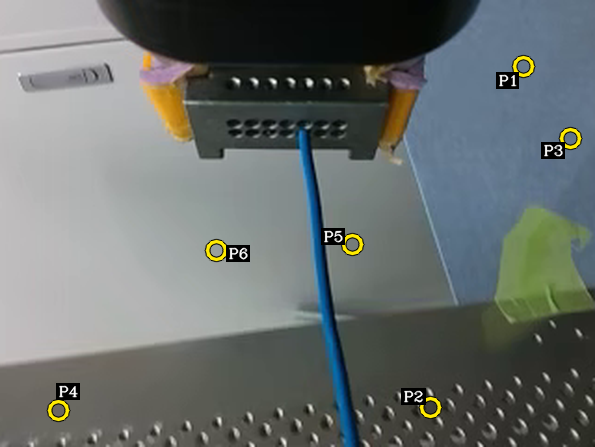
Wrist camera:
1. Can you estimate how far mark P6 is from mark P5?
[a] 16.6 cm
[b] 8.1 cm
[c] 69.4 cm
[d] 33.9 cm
a
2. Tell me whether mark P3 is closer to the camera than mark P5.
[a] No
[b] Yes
b
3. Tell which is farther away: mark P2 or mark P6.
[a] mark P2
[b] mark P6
b
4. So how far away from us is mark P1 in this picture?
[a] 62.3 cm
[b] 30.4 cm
a
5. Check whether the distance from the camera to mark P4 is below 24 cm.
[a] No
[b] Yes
a
